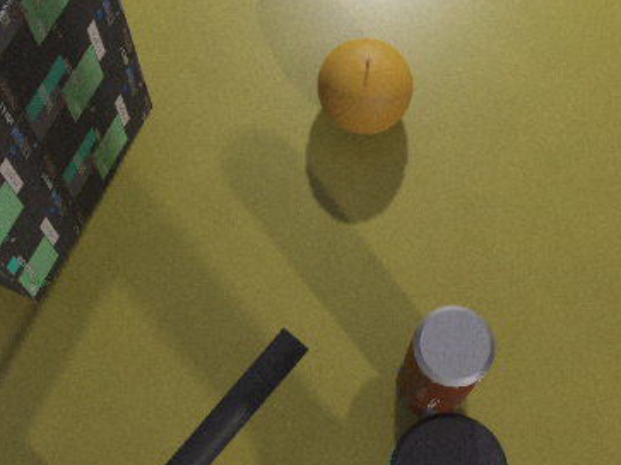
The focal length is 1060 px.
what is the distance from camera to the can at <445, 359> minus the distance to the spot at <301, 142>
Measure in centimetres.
-19.3
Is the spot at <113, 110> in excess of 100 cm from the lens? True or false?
False.
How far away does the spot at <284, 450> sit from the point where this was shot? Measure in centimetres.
77.4
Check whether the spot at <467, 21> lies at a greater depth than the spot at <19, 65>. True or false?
True.
